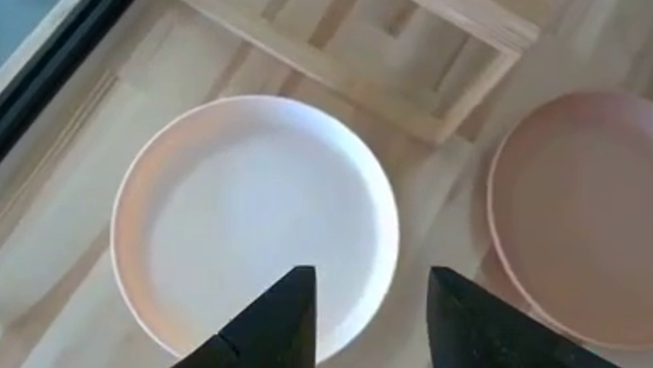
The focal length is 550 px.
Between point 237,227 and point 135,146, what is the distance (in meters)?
0.092

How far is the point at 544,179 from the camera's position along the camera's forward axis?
402 mm

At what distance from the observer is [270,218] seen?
378 millimetres

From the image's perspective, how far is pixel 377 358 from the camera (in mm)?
358

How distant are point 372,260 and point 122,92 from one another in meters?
0.214

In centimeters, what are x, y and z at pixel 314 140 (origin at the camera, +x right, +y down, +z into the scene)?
(-0.9, -3.1, 39.4)

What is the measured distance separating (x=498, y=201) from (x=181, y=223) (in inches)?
8.71

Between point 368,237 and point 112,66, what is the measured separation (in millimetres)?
222

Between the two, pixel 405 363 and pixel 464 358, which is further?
pixel 405 363

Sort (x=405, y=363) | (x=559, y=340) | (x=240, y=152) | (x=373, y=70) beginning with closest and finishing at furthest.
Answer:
(x=559, y=340)
(x=405, y=363)
(x=240, y=152)
(x=373, y=70)

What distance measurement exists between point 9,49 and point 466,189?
1.247 meters

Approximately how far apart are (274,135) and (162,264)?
11.7 cm

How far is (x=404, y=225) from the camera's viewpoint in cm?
38.6

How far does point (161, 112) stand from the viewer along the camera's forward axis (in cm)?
39.2

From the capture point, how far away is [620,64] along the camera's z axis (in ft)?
1.441

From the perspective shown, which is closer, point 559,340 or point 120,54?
point 559,340

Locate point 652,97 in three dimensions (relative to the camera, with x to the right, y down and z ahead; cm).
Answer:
(26.0, -6.9, 43.3)

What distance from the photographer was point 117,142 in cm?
38.3

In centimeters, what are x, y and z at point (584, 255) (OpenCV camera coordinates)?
(18.5, 5.2, 38.9)

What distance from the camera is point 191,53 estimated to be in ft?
1.335

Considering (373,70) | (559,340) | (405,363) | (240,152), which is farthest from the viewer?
(373,70)

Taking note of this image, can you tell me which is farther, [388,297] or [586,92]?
[586,92]

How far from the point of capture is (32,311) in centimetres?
34.7
